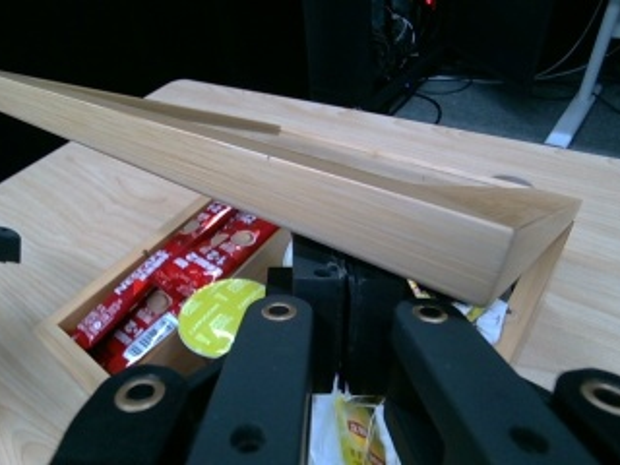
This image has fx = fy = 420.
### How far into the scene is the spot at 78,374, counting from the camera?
~21.6 cm.

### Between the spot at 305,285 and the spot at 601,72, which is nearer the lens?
The spot at 305,285.

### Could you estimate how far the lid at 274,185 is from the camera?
~8.7 cm.

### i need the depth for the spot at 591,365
~25.7 cm.

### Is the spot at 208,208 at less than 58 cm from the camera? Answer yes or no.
Yes.

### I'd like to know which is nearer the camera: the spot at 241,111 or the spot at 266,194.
The spot at 266,194.

